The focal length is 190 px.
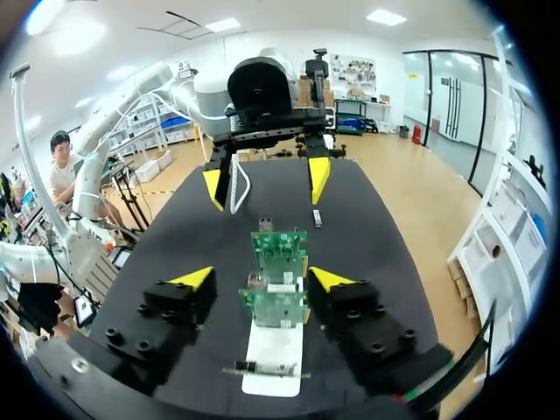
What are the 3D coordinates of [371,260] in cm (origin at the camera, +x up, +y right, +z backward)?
(-10.9, 20.1, -31.3)

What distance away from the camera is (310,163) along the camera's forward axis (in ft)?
0.535

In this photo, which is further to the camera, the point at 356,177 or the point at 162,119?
the point at 162,119

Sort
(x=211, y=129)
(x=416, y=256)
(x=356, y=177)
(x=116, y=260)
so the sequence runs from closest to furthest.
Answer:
(x=211, y=129), (x=356, y=177), (x=116, y=260), (x=416, y=256)

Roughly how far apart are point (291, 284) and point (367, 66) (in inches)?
186.03

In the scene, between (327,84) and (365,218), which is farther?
(327,84)

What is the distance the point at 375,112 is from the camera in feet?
11.478

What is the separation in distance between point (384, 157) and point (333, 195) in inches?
100.89

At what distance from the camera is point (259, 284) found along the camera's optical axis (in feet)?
0.507

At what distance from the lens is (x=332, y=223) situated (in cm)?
41.4

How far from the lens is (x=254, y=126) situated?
21.6 cm

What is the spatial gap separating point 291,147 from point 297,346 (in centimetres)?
291.6

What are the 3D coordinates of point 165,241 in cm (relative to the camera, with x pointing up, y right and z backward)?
(-9.5, -27.0, -42.4)

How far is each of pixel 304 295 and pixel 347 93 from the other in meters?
4.503

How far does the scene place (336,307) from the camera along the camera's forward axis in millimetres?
67

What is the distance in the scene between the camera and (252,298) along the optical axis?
0.527ft

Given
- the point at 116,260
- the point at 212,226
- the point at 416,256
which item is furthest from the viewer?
the point at 416,256

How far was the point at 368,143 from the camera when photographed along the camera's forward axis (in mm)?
2941

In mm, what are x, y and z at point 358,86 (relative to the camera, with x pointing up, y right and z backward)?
(2702, 2027, -3217)

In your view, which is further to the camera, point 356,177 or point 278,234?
point 356,177

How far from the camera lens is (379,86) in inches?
122.26

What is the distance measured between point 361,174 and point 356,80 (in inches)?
160.98

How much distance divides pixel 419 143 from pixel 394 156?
62.61 inches
